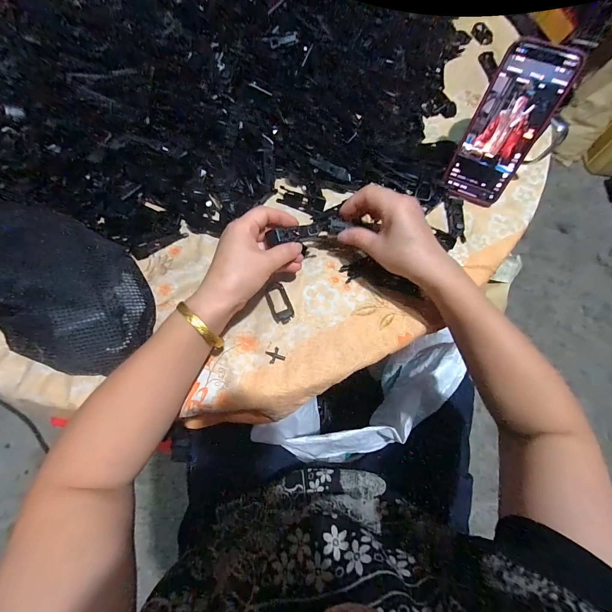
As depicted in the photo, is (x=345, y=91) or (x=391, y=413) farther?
(x=391, y=413)

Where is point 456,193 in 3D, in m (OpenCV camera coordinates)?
(0.201, -0.150, 0.392)

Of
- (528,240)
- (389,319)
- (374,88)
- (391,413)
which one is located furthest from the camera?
(528,240)

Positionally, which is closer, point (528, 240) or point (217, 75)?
point (217, 75)

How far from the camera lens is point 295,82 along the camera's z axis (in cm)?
41.1

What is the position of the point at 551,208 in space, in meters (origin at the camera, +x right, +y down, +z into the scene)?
(0.975, -0.388, 1.167)

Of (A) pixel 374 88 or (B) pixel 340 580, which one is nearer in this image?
(B) pixel 340 580

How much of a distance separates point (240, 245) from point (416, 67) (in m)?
0.450

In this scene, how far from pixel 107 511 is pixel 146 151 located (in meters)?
0.388

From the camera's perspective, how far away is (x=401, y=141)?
1.384 feet

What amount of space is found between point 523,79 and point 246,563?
0.560 meters

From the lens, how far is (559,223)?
1150 mm

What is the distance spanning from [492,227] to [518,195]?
0.067 meters

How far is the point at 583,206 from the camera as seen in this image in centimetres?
114.2

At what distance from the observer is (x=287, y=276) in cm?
34.9

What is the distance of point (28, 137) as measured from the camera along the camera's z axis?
0.335 metres

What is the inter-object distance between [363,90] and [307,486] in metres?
0.577

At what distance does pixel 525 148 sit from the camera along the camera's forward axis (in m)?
0.347

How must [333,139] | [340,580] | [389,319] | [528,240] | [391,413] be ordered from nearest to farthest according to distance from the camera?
[340,580]
[389,319]
[333,139]
[391,413]
[528,240]

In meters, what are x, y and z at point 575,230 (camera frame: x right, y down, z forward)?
(1.031, -0.288, 1.124)

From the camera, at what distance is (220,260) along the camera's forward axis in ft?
0.871

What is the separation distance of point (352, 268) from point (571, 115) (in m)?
1.423

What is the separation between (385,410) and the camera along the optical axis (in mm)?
590
